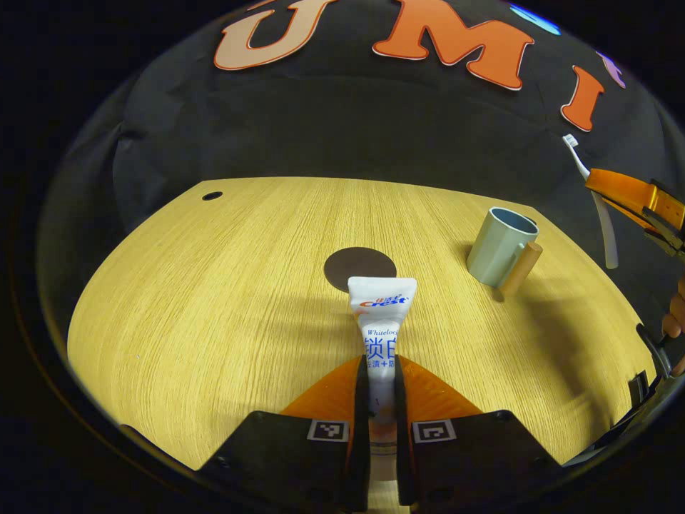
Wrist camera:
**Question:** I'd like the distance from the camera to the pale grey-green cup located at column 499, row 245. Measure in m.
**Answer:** 0.227

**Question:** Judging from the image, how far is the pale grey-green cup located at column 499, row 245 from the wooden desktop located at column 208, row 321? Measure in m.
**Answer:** 0.353

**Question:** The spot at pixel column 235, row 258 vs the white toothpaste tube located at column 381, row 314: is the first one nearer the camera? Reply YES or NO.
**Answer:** NO.

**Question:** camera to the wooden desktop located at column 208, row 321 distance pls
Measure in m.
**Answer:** 0.215

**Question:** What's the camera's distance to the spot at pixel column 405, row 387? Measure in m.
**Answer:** 0.094

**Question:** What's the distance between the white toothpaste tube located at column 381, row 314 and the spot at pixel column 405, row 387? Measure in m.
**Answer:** 0.056

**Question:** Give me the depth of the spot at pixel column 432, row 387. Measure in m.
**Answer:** 0.090

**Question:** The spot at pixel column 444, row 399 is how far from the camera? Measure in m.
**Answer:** 0.078

